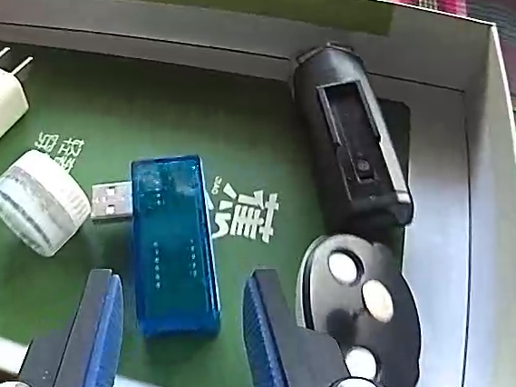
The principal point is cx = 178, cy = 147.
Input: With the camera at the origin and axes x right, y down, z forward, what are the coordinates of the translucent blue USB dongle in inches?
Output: 0.0, 1.5, 5.5
